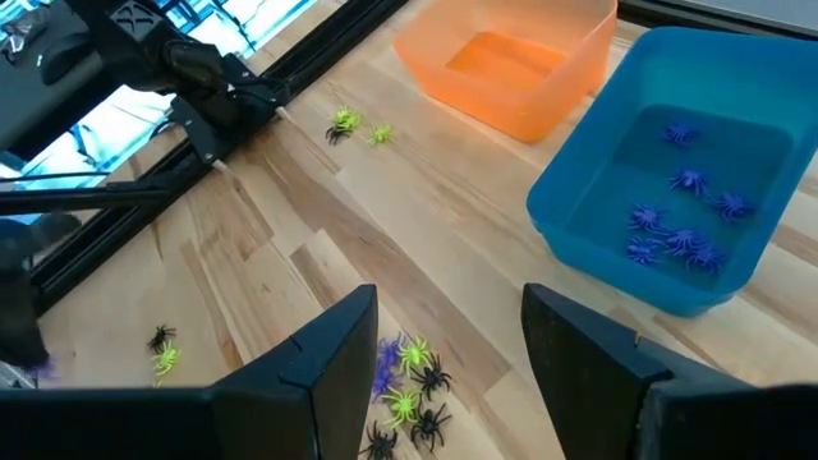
Prompt: Report the distance the orange bin at (504, 56) lies ahead of the fingertips along the gripper's heading. (Unit: inches) Tell me briefly.
Response: 15.6 inches along the approach axis.

Prompt: what sideways move puts the gripper in line with the orange bin at (504, 56) in inches? Tell me briefly.
Response: Just about 3.3 inches to the right.

Prompt: how much to nudge the hand left or right for the purple spider at (731, 203)
(Unit: inches) Tell me briefly.
Response: 8.2 inches to the right, more or less.

Prompt: After a 20 inches push forward along its pointing axis, is the end effector still shy of the teal bin at (703, 109)?
Response: no

Prompt: In the direction the gripper is pointing, how far off is the purple spider at (731, 203) in inches? Tell me briefly.
Response: Looks like 7.1 inches.

